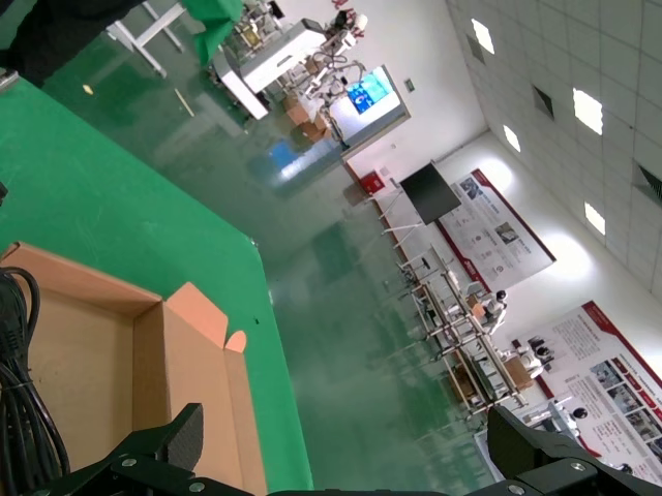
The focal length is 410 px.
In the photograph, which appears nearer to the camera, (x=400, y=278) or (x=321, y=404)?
(x=321, y=404)

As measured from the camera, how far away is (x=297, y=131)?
620.4cm

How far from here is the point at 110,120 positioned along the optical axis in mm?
2266

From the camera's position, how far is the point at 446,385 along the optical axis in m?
4.788

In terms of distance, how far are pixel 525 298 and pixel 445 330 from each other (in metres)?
1.350

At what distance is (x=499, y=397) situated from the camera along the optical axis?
14.715 ft

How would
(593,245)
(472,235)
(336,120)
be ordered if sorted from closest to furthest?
(593,245), (472,235), (336,120)

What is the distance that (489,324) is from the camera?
203.08 inches

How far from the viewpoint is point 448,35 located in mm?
6804

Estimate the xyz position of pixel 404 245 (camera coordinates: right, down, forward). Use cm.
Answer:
(121.7, -7.5, 688.0)

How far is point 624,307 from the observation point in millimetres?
5118

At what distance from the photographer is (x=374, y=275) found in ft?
16.469

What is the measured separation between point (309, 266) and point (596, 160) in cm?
385.7

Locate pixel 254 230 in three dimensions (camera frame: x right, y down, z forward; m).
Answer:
(-0.581, -0.141, 3.023)

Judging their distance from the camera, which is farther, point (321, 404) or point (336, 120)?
point (336, 120)

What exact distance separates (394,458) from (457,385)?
2.230 metres

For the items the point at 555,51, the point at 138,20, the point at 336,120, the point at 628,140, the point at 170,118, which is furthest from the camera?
the point at 336,120

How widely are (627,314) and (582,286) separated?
0.598 meters

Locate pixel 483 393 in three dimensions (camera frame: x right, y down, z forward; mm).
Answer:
(1702, 1623, 4557)

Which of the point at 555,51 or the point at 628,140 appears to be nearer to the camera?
the point at 628,140

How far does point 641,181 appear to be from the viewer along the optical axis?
432.2cm

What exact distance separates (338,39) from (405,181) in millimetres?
3617

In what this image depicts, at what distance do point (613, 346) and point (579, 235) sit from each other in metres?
1.671
